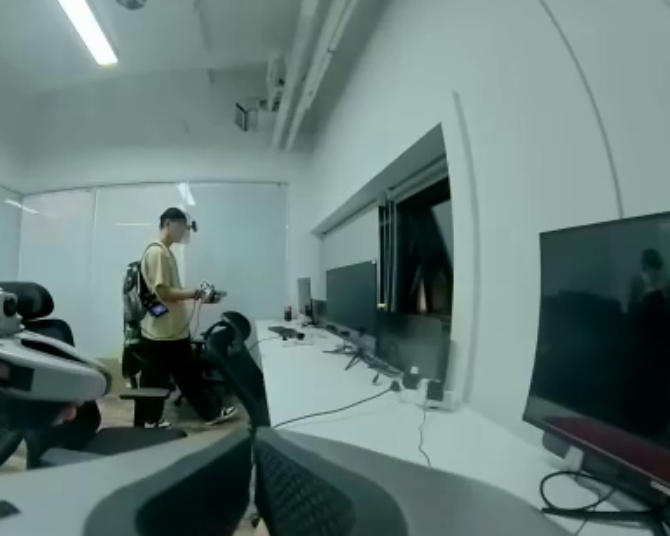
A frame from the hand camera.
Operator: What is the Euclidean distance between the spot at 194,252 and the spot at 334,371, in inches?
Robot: 94.1 in.
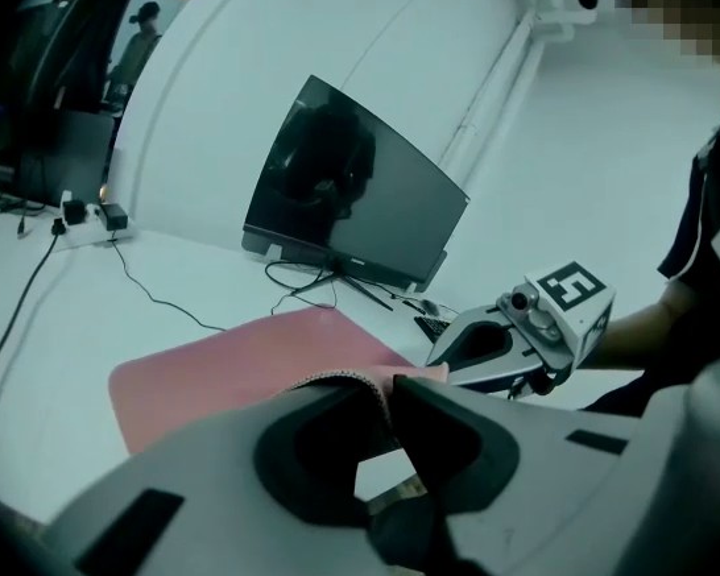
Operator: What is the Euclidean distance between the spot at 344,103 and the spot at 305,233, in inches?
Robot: 12.5 in.
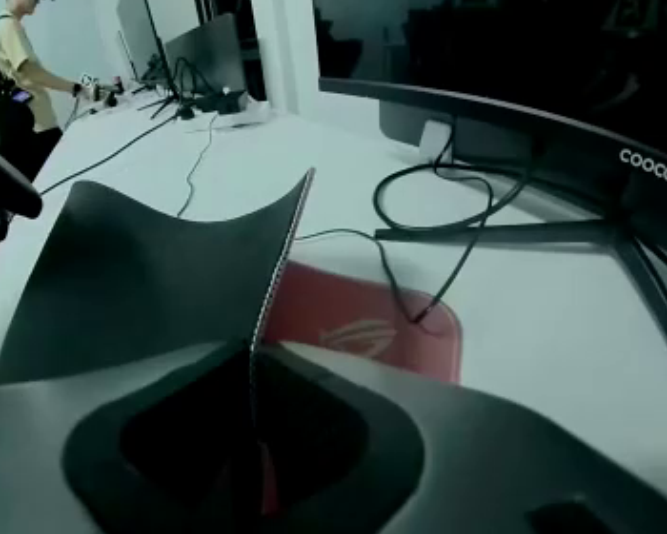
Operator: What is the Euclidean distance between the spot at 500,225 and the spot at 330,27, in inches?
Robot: 9.9 in.
